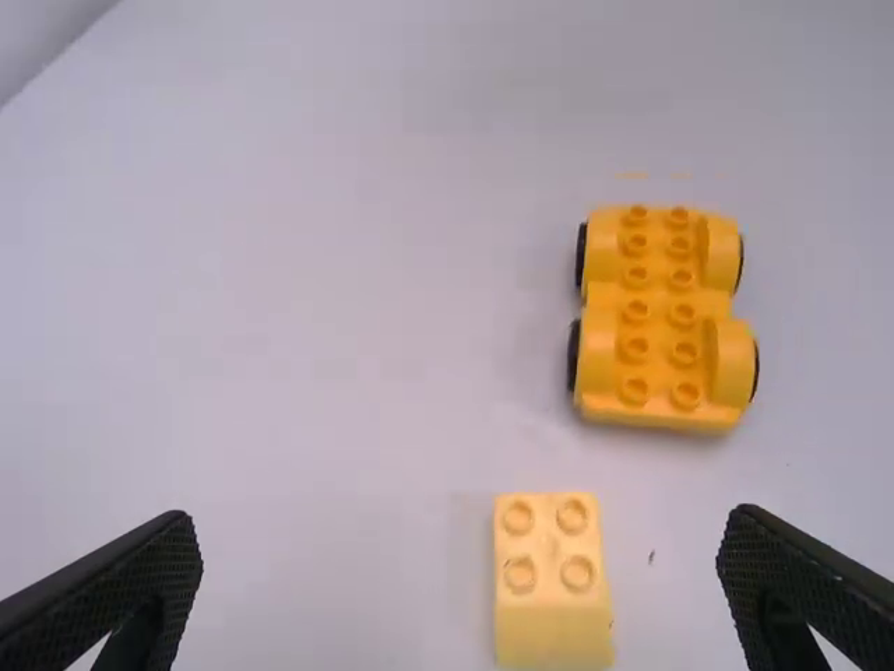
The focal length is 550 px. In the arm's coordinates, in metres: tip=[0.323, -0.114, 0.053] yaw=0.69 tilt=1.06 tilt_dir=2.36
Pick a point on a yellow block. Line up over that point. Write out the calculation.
Yellow block: at (553, 621)
Where the gripper would land: (506, 602)
Offset right in the image ≈ 0.013 m
Offset up in the image ≈ -0.005 m
Image right, in the arm's axes = (cos(yaw), sin(yaw)) = (cos(0.69), sin(0.69)) = (0.771, 0.637)
Image up, in the arm's axes = (-sin(yaw), cos(yaw)) = (-0.637, 0.771)
Move = offset right × image right + offset up × image up = 0.013 × (0.771, 0.637) + (-0.005) × (-0.637, 0.771) = (0.013, 0.004) m
Goal = tip + move = (0.323, -0.114) + (0.013, 0.004) = (0.336, -0.110) m
Distance to move = √(0.013² + 0.004²) = 0.014 m
Lined up already (within 0.02 m)? 0.014 < 0.02, so yes
